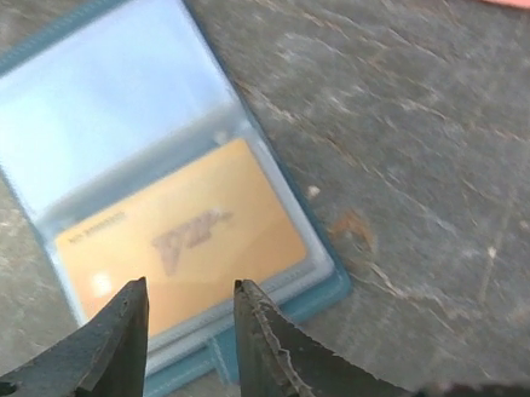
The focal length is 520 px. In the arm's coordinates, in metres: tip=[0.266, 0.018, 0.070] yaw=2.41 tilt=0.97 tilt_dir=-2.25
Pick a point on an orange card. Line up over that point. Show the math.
Orange card: pixel (200, 232)
Spot straight below the gripper: (201, 287)
Gap right in the picture ~ -0.001 m
Gap up in the picture ~ 0.021 m
Picture right, in the arm's axes = (cos(yaw), sin(yaw)) = (cos(2.41), sin(2.41)) = (-0.744, 0.668)
Picture up, in the arm's axes = (-sin(yaw), cos(yaw)) = (-0.668, -0.744)
Move = gap right * picture right + gap up * picture up = -0.001 * (-0.744, 0.668) + 0.021 * (-0.668, -0.744) = (-0.013, -0.016) m
Target = tip + move = (0.266, 0.018) + (-0.013, -0.016) = (0.253, 0.002) m
Length of the move = sqrt((-0.013)**2 + (-0.016)**2) = 0.021 m
Already lined up (within 0.02 m)? 0.021 >= 0.02, so no
